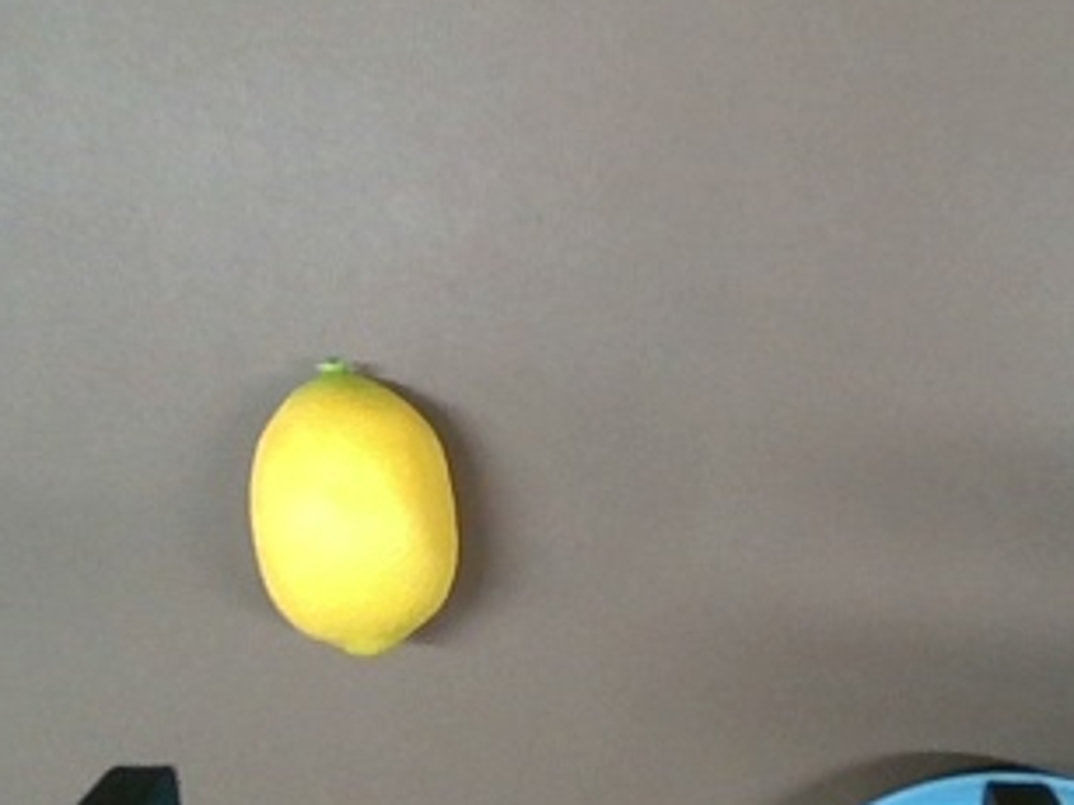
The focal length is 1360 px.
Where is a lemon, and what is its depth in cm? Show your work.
Location: (351, 491)
Edge pixels: (353, 369), (353, 652)
Span in the image = 652 - 369 = 283 px
True span: about 8.9 cm
Depth = focal length * true span / span in the image = 1360 * 8.9 / 283 = 42.8 cm
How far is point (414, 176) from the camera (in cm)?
46.0
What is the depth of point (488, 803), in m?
0.463
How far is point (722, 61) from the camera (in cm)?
45.9
